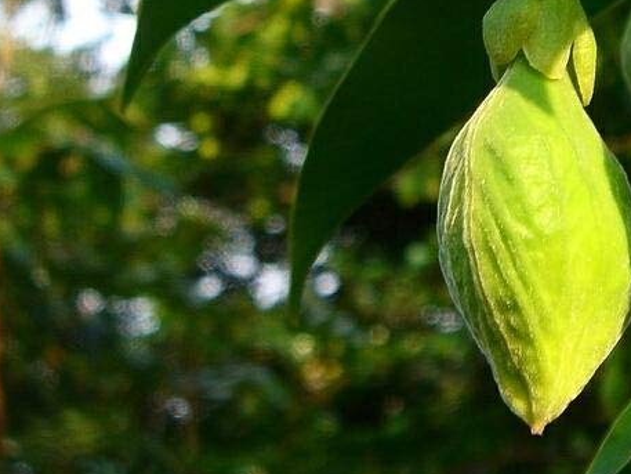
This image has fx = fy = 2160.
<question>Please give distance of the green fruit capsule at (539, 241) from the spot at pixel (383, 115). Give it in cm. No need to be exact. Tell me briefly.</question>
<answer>Straight line: 7cm.</answer>
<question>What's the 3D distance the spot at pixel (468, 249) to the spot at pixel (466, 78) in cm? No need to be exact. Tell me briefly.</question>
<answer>7cm or so.</answer>
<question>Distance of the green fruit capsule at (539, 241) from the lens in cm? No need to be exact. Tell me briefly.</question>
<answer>19cm, roughly.</answer>
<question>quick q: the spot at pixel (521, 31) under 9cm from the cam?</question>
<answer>No</answer>
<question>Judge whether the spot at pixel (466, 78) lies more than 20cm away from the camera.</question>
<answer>Yes</answer>
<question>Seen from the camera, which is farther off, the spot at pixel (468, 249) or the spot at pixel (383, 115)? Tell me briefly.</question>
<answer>Probably the spot at pixel (383, 115).</answer>
